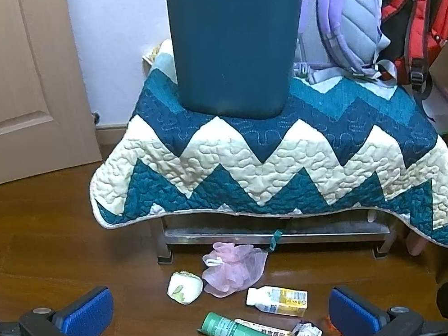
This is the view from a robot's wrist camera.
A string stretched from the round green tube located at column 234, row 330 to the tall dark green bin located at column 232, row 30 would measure 546 millimetres.
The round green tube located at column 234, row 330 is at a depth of 649 millimetres.
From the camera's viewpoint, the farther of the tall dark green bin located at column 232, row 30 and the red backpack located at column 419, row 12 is the red backpack.
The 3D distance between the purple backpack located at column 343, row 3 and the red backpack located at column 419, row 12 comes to 190 millimetres.
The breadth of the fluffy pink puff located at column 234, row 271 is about 122 millimetres.
